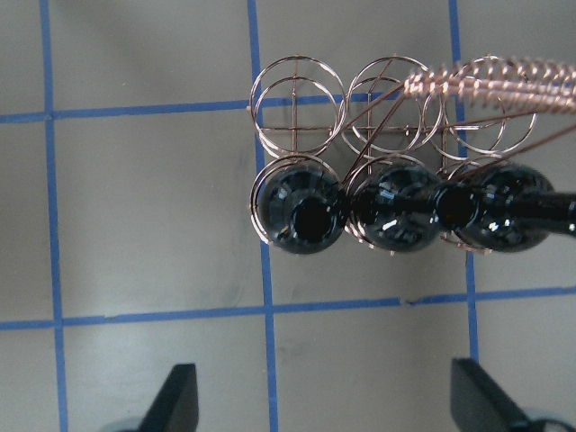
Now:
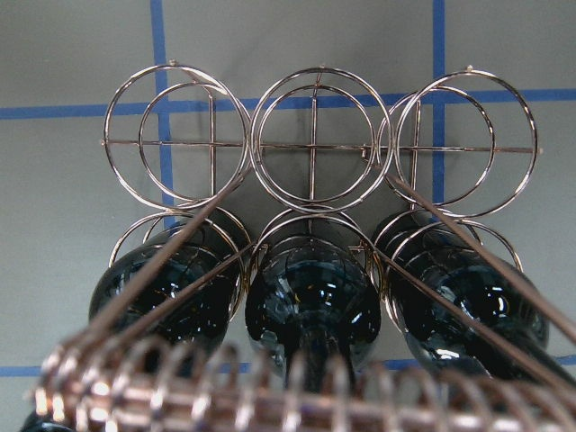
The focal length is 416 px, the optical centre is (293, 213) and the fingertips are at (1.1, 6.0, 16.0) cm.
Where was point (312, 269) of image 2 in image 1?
[402, 172]
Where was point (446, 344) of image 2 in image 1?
[496, 215]
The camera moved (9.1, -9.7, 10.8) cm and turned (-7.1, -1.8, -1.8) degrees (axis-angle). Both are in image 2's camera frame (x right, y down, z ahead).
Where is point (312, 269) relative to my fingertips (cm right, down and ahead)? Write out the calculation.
In image 1: (402, 172)
Lens distortion: small
Without the rotation = (402, 172) rotated by (7.1, 1.8, 1.8) degrees = (421, 122)
Parallax in y = 122 - 269 = -147 px
Pixels from centre = 122 - 213 = -91 px
Depth = (focal length · move down - pixels from centre · move ahead) / parallax = (416 · (-9.7) - (-91) · 10.8) / (-147) = (-4035.2 - (-982.8)) / (-147) = -3052.4 / (-147) = 20.8 cm
Right of the camera = (x - centre x) · depth / focal length = (312 - 293) · 20.8 / 416 = 0.9 cm
Down from the camera = (y - centre y) · depth / focal length = (269 - 213) · 20.8 / 416 = 2.8 cm
From the fingertips = (right, down, depth) - fingertips = (0.9, 2.8, 20.8) - (1.1, 6.0, 16.0) = (-0.2, -3.2, 4.8) cm
Between the fingers? no
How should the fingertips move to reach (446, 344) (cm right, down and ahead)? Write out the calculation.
In image 1: (496, 215)
Lens distortion: small
Without the rotation = (496, 215) rotated by (7.1, 1.8, 1.8) degrees = (514, 170)
Parallax in y = 170 - 344 = -174 px
Pixels from centre = 170 - 213 = -43 px
Depth = (focal length · move down - pixels from centre · move ahead) / parallax = (416 · (-9.7) - (-43) · 10.8) / (-174) = (-4035.2 - (-464.4)) / (-174) = -3570.8 / (-174) = 20.5 cm
Right of the camera = (x - centre x) · depth / focal length = (446 - 293) · 20.5 / 416 = 7.5 cm
Down from the camera = (y - centre y) · depth / focal length = (344 - 213) · 20.5 / 416 = 6.5 cm
From the fingertips = (right, down, depth) - fingertips = (7.5, 6.5, 20.5) - (1.1, 6.0, 16.0) = (6.4, 0.5, 4.5) cm
Between the fingers? no
